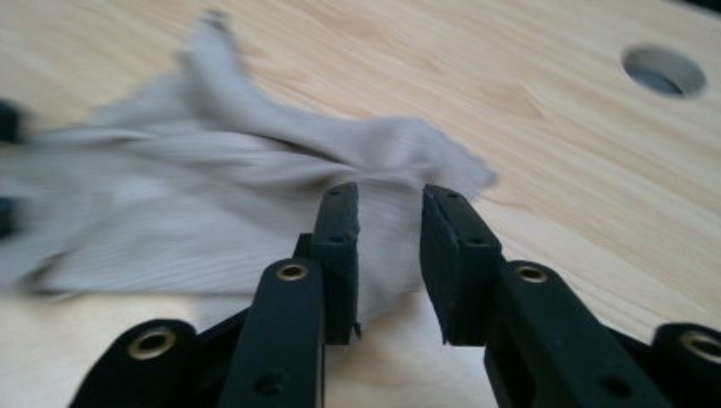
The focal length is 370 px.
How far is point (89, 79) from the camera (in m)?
0.225
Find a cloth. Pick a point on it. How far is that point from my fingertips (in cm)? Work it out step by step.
Where the fingertips would meet: pixel (389, 225), depth ≈ 11.2 cm
Cloth: pixel (169, 191), depth ≈ 18.4 cm
Forward = object depth − fingertip depth = 18.4 − 11.2 = 7.2 cm
Right of the fingertips ≈ -10.4 cm
Down from the fingertips ≈ -1.3 cm
Total distance = √(forward² + right² + down²) = √(7.2² + (-10.4)² + (-1.3)²) = 12.7 cm
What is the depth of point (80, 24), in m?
0.251
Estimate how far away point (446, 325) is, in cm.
8.2
